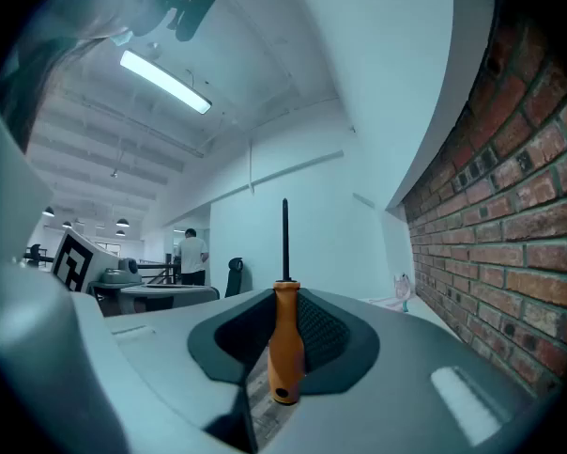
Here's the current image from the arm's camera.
depth reading for the orange-handled screwdriver at (287, 350) = 0.09m
the spot at pixel (216, 206) to the orange-handled screwdriver at (287, 350) dist = 2.54m
the spot at pixel (240, 223) observed depth = 1.94m
sensor-to-spot at pixel (267, 141) distance = 1.85m
farther from viewpoint the spot at pixel (273, 237) vs the spot at pixel (216, 206) = the spot at pixel (216, 206)
spatial distance the spot at pixel (267, 141) to the spot at pixel (311, 175) = 0.93m
the spot at pixel (395, 215) depth from viewpoint = 0.92m
the spot at pixel (311, 175) depth estimate = 1.49m
